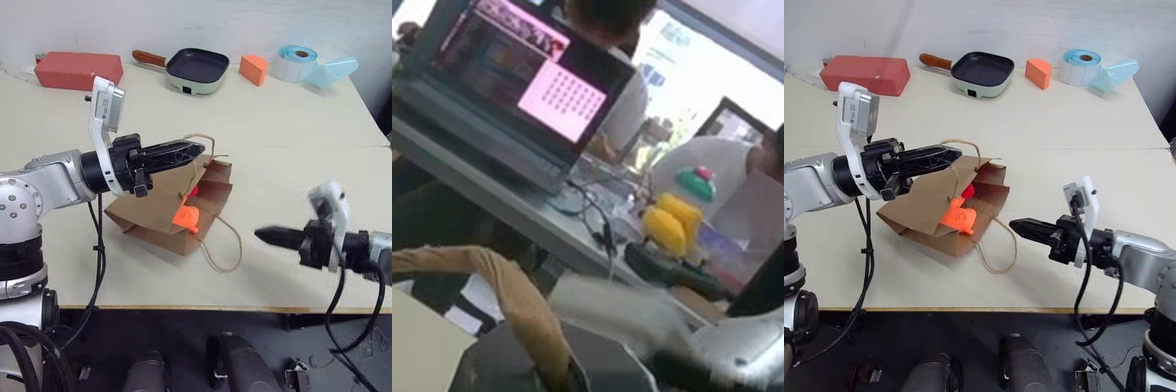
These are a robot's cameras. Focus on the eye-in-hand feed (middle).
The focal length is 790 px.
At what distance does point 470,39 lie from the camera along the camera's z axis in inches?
58.99

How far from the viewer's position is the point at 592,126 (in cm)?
148.0

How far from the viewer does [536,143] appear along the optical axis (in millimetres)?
1498

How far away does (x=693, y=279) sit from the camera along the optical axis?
4.413 feet

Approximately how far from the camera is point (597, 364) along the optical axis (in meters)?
0.08

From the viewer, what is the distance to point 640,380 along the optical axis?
0.249 ft

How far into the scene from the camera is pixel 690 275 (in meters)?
1.34

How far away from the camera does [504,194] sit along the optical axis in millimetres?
1264

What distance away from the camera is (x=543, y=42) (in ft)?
4.87
